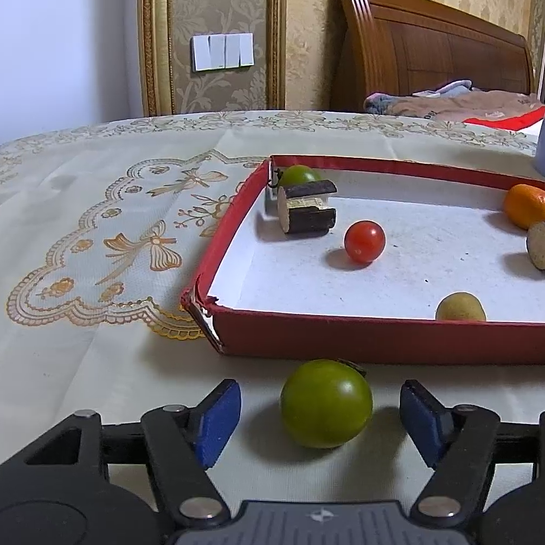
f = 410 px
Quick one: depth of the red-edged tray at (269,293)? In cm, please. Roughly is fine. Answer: 23 cm
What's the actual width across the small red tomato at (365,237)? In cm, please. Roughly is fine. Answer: 3 cm
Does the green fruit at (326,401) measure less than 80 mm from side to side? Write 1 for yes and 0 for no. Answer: 1
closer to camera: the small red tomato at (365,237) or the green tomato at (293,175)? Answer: the small red tomato
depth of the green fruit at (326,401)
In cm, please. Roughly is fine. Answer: 13 cm
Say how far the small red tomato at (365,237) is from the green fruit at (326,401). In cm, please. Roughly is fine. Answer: 14 cm
